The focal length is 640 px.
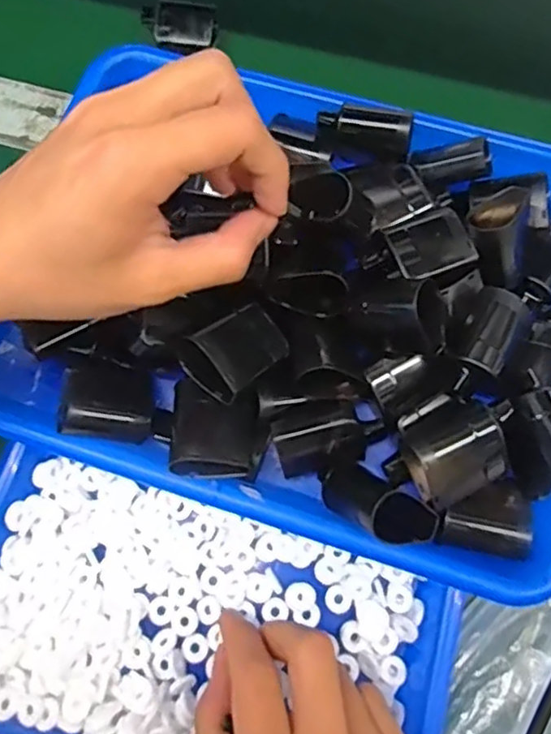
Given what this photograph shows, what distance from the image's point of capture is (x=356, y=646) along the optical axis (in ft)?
1.121

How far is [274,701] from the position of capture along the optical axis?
275mm

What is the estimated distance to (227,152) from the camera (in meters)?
0.212

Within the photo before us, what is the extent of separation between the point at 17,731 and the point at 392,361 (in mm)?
251

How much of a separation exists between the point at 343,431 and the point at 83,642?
0.546ft

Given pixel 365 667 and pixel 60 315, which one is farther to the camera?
pixel 365 667

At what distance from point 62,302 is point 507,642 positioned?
10.88 inches

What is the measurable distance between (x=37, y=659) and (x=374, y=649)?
0.554 ft

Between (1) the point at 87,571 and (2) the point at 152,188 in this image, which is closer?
(2) the point at 152,188

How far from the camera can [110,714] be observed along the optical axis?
1.081 ft

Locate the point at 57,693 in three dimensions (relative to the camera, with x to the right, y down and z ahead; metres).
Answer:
(-0.106, 0.158, 0.335)

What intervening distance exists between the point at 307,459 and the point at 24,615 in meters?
0.165

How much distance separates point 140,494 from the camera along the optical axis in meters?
0.365

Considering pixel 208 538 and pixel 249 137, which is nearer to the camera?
pixel 249 137

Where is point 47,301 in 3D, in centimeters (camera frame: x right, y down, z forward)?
(-8.3, -2.5, 23.4)

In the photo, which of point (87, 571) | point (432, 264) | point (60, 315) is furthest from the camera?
point (87, 571)

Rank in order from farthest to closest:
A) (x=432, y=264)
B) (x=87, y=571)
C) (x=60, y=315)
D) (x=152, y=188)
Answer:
(x=87, y=571) > (x=432, y=264) > (x=60, y=315) > (x=152, y=188)

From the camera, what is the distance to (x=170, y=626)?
348 millimetres

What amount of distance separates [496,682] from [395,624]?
0.055 meters

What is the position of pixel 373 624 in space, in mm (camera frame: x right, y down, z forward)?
(51, 130, 342)

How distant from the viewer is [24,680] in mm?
336

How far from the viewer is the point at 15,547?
0.352 m

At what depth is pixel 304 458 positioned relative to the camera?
0.329m
